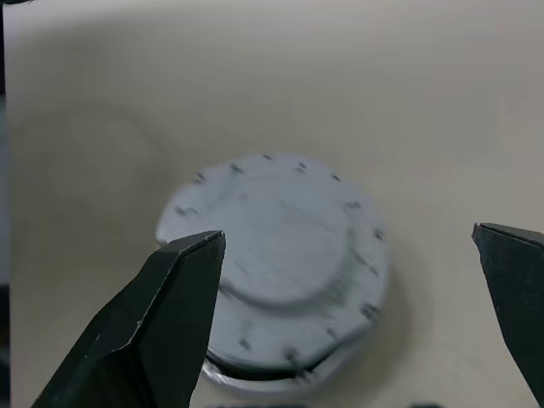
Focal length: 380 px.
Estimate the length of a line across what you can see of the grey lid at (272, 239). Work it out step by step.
True size ≈ 9.9 cm
Endpoints: (244, 157), (322, 383)
Size in pixels = √((322 − 244)² + (383 − 157)²) = 239 px
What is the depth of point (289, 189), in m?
0.162
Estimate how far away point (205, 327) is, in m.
0.084
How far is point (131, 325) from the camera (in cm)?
6.0
